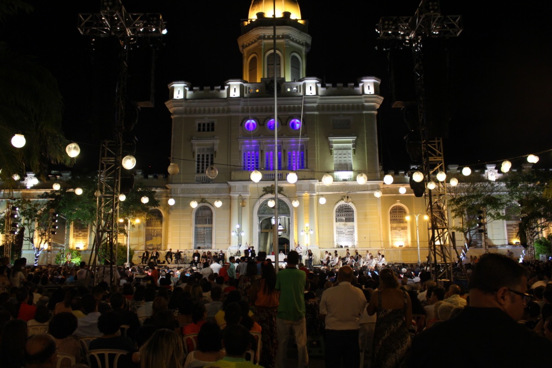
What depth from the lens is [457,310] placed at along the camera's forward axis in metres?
4.85

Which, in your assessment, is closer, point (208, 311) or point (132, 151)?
point (208, 311)

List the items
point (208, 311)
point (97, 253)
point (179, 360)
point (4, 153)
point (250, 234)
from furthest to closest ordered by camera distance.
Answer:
point (250, 234), point (97, 253), point (4, 153), point (208, 311), point (179, 360)

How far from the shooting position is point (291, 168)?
34.1m

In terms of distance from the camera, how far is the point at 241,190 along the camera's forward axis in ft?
111

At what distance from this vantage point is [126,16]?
50.4ft

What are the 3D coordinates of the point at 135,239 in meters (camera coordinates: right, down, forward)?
(-10.17, 4.04, 34.97)

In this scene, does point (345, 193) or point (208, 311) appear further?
point (345, 193)

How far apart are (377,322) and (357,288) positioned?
686 millimetres

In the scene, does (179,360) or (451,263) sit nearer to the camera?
(179,360)

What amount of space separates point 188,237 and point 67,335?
29.1 metres

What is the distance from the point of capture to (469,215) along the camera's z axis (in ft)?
105

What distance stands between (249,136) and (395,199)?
11.5 m

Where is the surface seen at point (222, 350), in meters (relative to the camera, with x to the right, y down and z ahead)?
(-0.50, 1.54, 4.48)

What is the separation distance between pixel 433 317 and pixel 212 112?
29.7m

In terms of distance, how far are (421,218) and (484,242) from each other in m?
5.88

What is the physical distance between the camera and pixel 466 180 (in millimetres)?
34143

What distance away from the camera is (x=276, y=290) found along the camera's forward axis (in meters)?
7.79

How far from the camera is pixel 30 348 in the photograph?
360 centimetres

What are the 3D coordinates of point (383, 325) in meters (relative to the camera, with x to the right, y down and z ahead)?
(1.32, 1.74, 5.93)

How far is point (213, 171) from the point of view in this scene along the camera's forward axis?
21156 mm

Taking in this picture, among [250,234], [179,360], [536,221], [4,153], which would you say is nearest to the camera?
[179,360]

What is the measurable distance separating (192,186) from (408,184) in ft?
52.0
